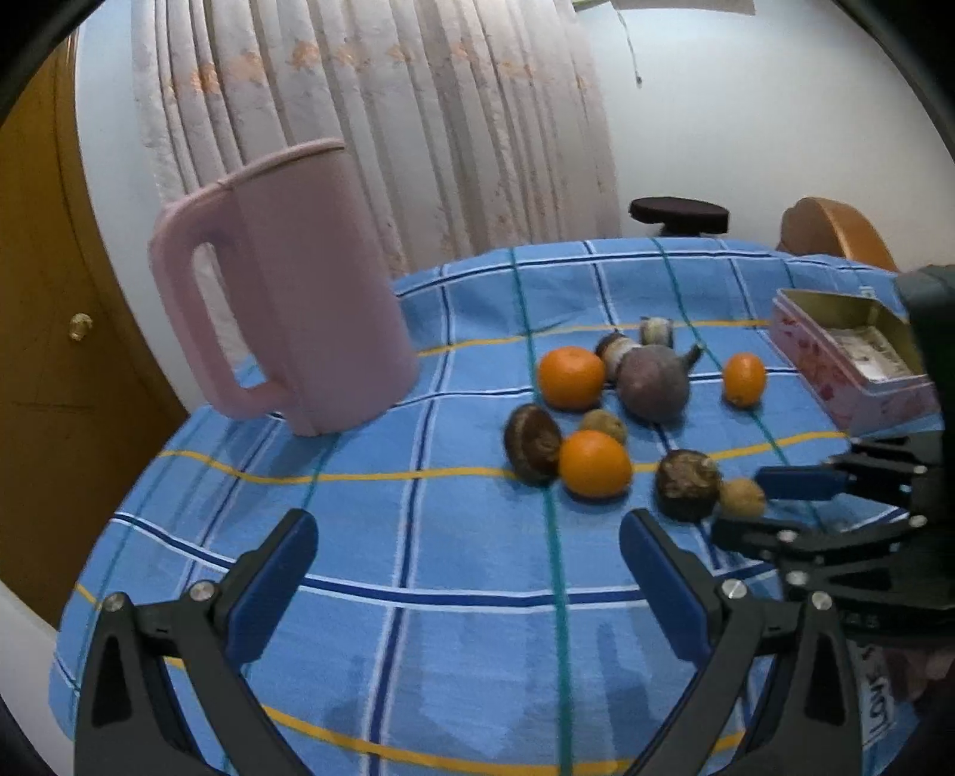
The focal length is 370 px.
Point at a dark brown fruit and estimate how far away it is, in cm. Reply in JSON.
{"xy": [532, 434], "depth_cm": 19.6}
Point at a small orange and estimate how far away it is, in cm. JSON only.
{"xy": [572, 375], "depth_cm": 22.4}
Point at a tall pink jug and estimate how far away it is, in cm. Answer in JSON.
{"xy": [290, 227], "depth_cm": 19.4}
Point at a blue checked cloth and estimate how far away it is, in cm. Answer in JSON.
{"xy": [425, 647], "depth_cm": 13.6}
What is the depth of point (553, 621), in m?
0.14
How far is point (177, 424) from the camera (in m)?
0.69
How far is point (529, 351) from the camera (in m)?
0.31
